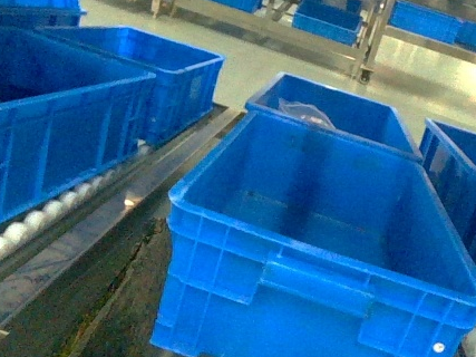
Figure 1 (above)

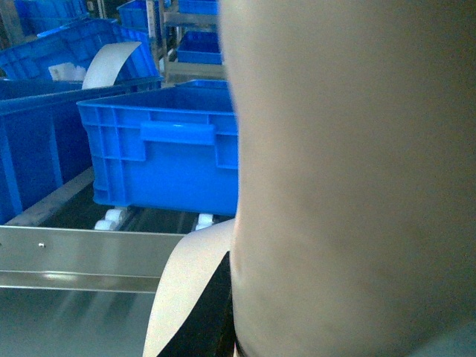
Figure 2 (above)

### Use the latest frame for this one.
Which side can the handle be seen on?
left

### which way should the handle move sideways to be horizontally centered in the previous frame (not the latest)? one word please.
left

